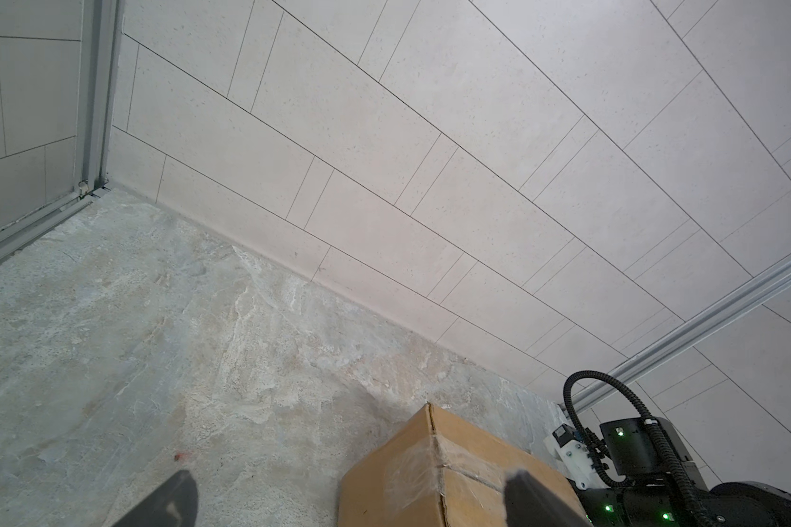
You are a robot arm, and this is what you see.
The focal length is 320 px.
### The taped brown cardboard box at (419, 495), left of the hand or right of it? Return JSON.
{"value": "right"}

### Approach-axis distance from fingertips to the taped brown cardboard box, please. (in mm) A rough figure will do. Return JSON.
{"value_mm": 97}

